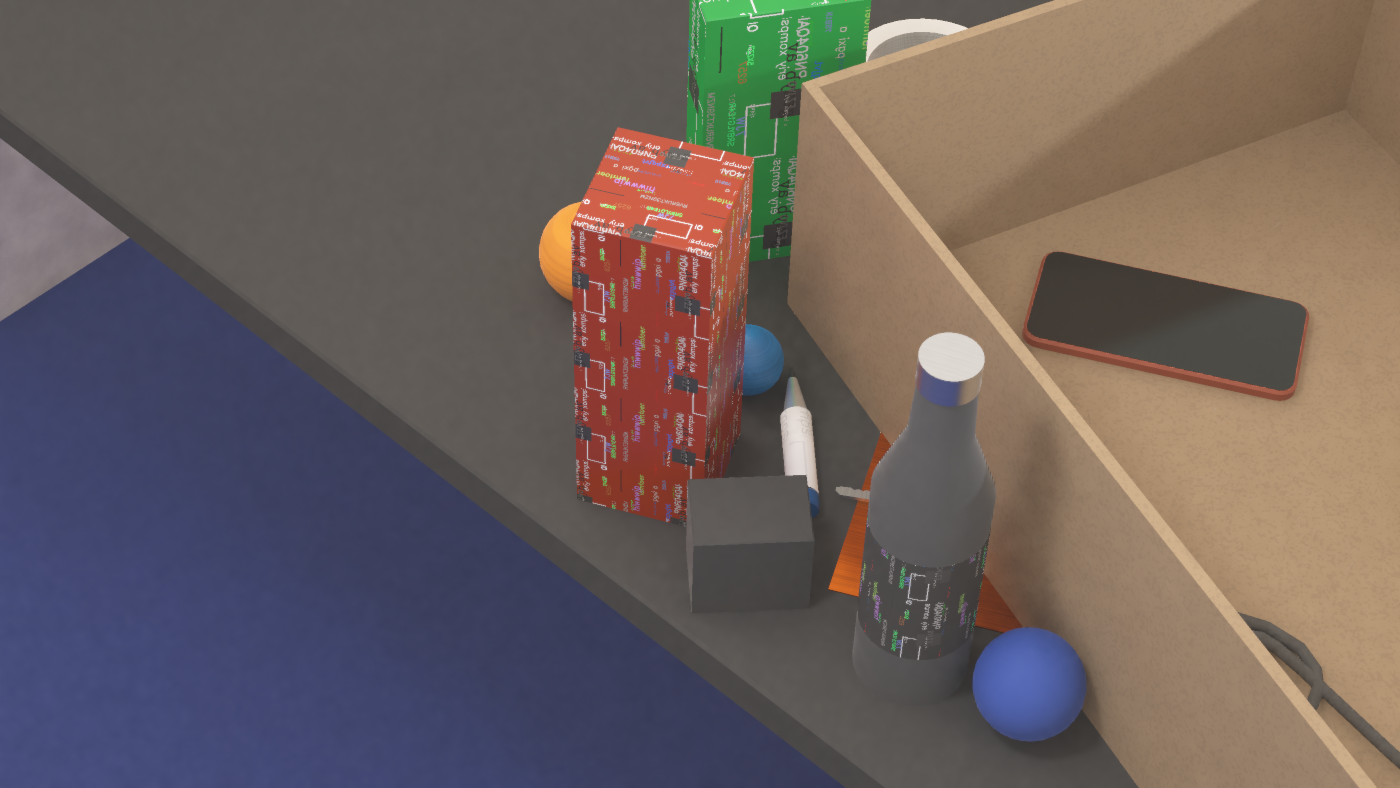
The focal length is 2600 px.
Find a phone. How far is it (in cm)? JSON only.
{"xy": [1167, 325], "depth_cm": 149.5}
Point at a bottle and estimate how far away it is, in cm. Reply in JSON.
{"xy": [927, 536], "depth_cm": 122.5}
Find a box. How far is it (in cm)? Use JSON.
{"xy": [749, 543], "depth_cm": 132.3}
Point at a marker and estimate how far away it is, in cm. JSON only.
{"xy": [799, 440], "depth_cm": 142.3}
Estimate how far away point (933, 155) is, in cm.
147.3
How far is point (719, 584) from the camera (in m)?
1.35
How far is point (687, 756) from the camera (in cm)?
202.5
